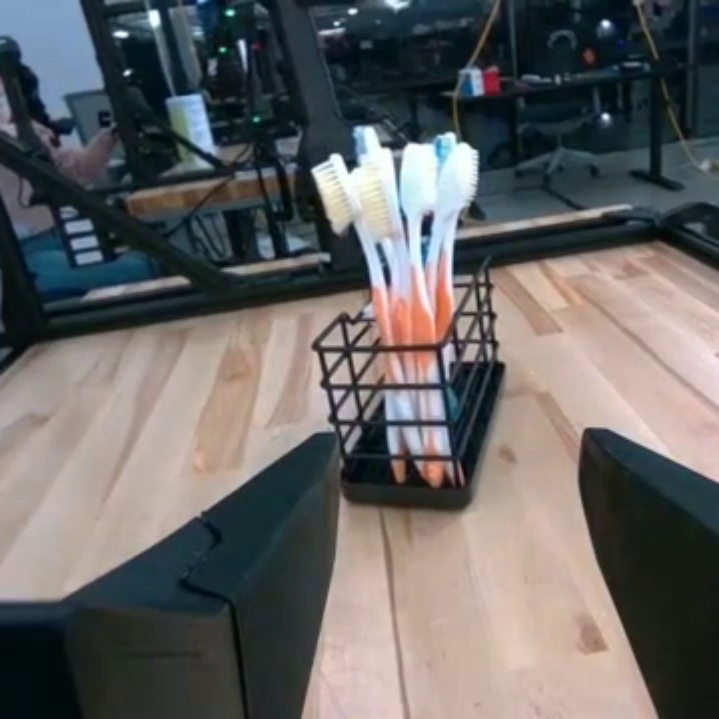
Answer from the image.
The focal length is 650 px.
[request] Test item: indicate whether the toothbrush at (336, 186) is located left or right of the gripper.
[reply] left
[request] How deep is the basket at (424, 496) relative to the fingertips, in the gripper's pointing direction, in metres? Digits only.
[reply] 0.214
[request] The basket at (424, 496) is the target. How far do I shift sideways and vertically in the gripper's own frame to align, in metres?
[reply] 0.003 to the left; 0.147 down
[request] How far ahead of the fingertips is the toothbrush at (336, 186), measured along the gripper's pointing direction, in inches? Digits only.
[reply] 8.2
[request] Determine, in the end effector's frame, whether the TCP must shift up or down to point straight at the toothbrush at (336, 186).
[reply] up
